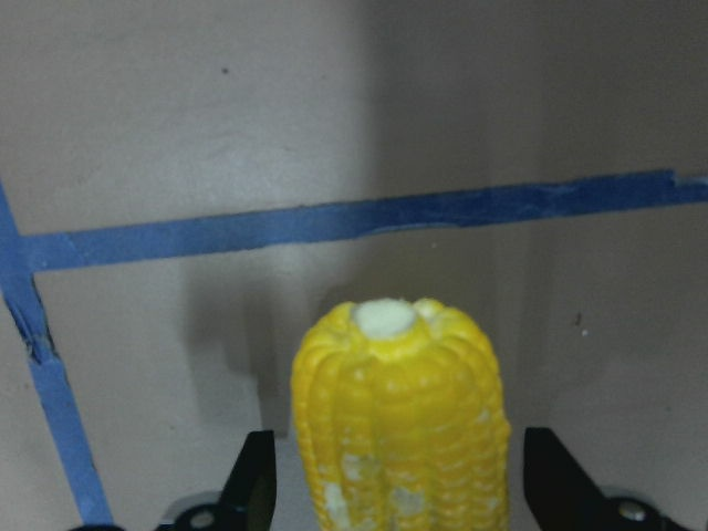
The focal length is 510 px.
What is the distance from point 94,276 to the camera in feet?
0.451

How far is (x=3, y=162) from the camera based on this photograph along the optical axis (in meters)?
0.127

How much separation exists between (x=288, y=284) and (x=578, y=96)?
88 millimetres

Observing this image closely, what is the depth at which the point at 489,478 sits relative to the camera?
0.111m

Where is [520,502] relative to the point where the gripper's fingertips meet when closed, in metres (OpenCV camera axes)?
(0.041, 0.020, 0.008)

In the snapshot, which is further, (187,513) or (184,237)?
(184,237)

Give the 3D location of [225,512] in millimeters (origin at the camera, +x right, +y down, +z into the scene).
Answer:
(-28, 52, 109)

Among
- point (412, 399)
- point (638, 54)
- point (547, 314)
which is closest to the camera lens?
point (412, 399)

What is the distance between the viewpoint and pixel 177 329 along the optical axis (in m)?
0.144

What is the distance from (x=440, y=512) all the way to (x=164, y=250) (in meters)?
0.093

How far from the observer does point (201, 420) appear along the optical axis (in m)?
0.154

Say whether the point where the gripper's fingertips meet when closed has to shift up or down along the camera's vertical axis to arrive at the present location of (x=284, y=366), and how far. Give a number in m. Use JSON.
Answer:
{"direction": "up", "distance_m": 0.029}

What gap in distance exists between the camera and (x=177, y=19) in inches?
4.62

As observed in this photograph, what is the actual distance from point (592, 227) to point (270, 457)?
10.8 cm

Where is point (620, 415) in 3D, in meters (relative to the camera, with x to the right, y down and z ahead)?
(0.081, 0.046, 0.158)

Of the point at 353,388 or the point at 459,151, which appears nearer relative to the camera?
the point at 353,388

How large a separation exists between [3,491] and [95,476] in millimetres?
30

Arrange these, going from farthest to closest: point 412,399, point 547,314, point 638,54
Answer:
point 547,314
point 638,54
point 412,399

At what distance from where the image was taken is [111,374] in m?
0.148

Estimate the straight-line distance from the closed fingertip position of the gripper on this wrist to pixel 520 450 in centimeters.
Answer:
3.9

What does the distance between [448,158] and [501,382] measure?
0.226 feet

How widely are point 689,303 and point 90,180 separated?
0.545 ft

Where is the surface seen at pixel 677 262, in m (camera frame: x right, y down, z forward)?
(0.089, -0.001, 0.142)

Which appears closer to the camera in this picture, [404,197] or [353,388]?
[353,388]

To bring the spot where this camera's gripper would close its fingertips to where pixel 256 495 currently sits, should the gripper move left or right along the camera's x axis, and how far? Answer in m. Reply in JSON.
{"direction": "left", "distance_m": 0.037}

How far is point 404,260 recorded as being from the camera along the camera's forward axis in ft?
0.455

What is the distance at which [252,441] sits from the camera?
5.63 inches
